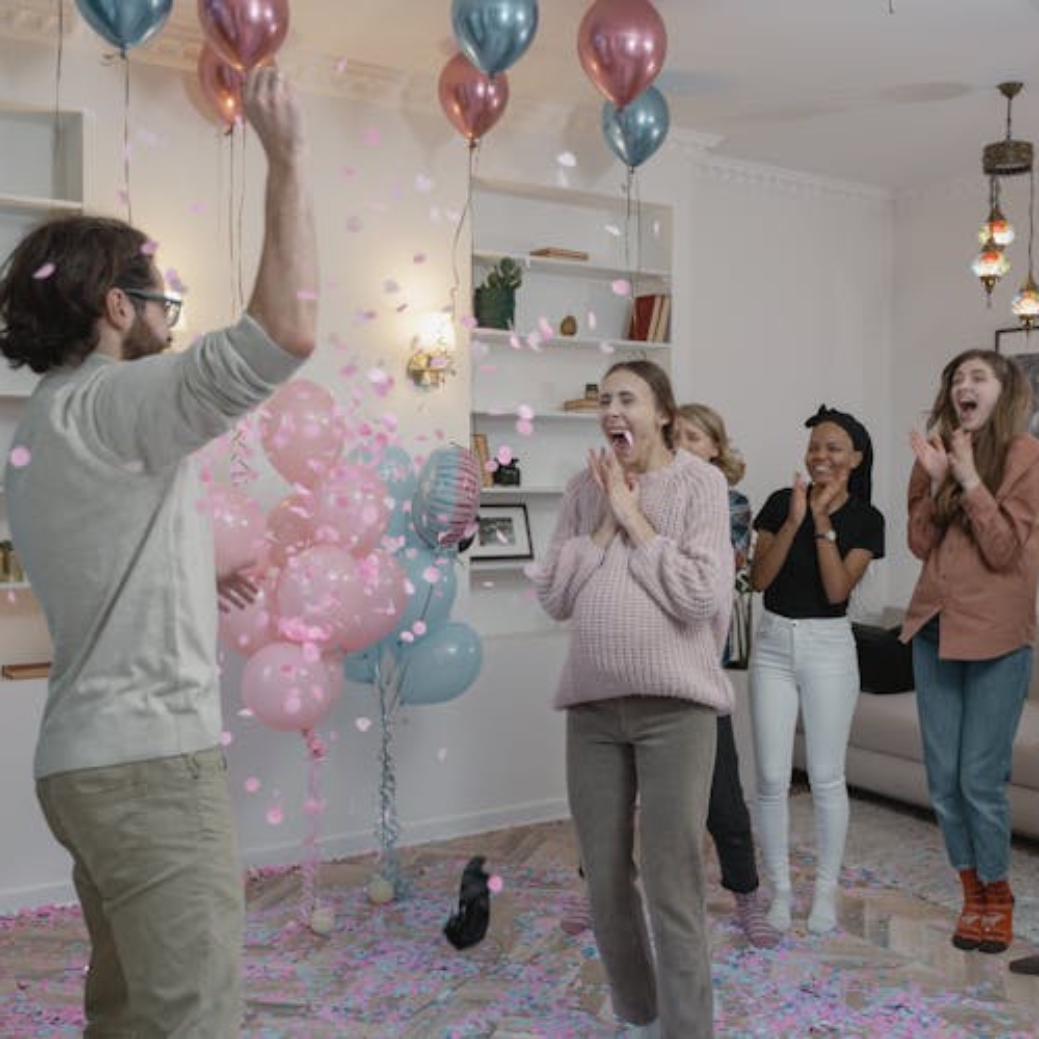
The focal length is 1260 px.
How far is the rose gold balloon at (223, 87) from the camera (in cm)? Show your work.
Endpoints: (202, 50), (241, 117)
True size ~ 24.3 cm
Apparent size = sqrt((241 - 202)**2 + (117 - 50)**2) = 78 px
Depth = focal length * true size / apparent size = 1260 * 24.3 / 78 = 392.5 cm
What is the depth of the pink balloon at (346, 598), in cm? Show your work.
Endpoints: (272, 601), (405, 601)
True size ~ 34.1 cm
Apparent size = 405 - 272 = 133 px
Depth = focal length * true size / apparent size = 1260 * 34.1 / 133 = 323.1 cm
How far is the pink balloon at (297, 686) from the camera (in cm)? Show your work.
Endpoints: (240, 681), (341, 681)
True size ~ 26.1 cm
Apparent size = 341 - 240 = 101 px
Depth = focal length * true size / apparent size = 1260 * 26.1 / 101 = 325.6 cm
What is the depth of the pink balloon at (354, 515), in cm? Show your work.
Endpoints: (353, 464), (354, 553)
True size ~ 23.3 cm
Apparent size = sqrt((354 - 353)**2 + (553 - 464)**2) = 89 px
Depth = focal length * true size / apparent size = 1260 * 23.3 / 89 = 329.9 cm
